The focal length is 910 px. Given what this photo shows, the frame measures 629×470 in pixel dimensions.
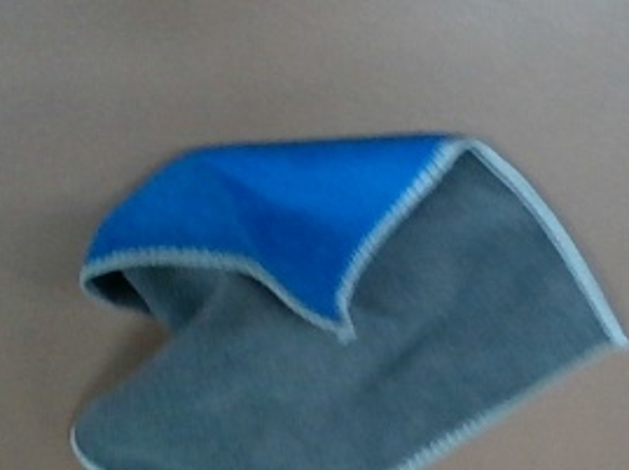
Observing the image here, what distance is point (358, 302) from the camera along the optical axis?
361mm

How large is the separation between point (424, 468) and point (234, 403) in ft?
0.33

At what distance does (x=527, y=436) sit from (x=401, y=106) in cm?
15.5

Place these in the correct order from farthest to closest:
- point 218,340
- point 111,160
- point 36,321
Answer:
point 36,321, point 111,160, point 218,340

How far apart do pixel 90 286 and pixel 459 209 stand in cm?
14.8

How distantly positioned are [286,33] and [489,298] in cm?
13.2

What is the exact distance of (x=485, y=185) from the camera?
1.149 ft

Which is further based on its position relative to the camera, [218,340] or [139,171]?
[139,171]

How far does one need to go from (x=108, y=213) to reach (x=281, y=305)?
84mm

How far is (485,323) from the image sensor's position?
0.37 metres

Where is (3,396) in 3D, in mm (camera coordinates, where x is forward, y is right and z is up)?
(397, -136, -70)

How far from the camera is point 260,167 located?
35.0 cm

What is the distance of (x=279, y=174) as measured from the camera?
0.35 meters

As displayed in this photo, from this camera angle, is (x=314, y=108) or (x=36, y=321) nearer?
(x=314, y=108)

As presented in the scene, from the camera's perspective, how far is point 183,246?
12.91 inches

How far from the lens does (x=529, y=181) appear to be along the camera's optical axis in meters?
0.36

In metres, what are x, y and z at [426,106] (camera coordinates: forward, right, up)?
(0.349, 0.043, 0.050)

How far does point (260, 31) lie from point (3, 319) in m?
0.16

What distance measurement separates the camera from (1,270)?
378mm

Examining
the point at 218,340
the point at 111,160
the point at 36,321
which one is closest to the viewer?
the point at 218,340

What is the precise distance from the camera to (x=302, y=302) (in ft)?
1.11

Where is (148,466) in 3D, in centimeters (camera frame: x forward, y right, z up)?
(38.7, -7.1, -9.9)
